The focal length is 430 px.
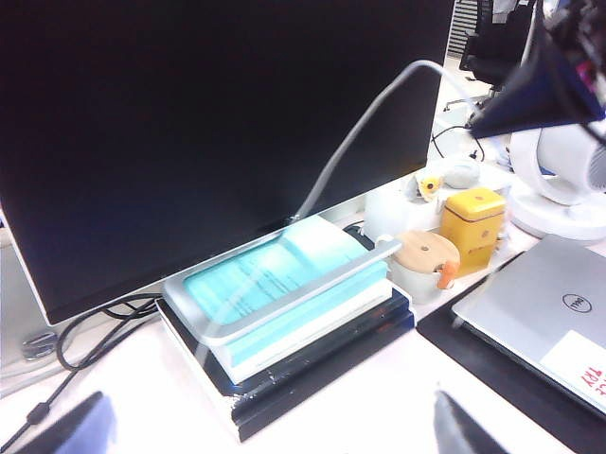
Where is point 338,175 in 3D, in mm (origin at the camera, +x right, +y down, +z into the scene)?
(34, -67, 542)

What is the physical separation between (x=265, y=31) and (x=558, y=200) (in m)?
0.699

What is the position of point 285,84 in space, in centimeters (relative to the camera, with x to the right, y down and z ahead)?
(-2.6, -14.3, 42.8)

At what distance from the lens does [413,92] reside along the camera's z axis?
56.5 cm

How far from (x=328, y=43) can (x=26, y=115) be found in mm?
280

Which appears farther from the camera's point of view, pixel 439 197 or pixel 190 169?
pixel 439 197

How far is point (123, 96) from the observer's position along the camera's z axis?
336 mm

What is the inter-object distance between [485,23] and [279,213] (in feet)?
11.872

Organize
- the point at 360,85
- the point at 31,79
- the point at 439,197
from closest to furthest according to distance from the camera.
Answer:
the point at 31,79
the point at 360,85
the point at 439,197

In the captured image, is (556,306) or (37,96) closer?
(37,96)

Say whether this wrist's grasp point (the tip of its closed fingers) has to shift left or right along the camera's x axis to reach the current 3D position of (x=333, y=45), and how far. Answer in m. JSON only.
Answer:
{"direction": "right", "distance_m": 0.033}

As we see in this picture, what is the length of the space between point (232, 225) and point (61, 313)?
6.98 inches

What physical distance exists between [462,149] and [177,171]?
0.618 meters

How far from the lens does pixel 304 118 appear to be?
46.3 centimetres

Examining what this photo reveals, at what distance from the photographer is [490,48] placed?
11.292 feet

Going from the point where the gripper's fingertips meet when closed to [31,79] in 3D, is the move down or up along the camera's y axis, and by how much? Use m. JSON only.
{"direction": "up", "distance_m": 0.139}

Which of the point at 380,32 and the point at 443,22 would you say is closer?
the point at 380,32

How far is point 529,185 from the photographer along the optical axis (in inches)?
33.38

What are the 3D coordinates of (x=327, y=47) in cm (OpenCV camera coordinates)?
(1.6, -18.5, 44.2)

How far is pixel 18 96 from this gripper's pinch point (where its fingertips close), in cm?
30.1

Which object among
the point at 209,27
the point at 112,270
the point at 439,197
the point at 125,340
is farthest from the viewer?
the point at 439,197

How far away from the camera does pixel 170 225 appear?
415 millimetres

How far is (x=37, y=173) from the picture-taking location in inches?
12.60

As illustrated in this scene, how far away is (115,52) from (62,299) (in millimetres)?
214

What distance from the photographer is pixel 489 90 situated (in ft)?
10.931

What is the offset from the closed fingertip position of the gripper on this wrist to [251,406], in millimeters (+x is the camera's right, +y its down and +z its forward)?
(-57, 160, 384)

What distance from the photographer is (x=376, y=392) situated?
53.5 centimetres
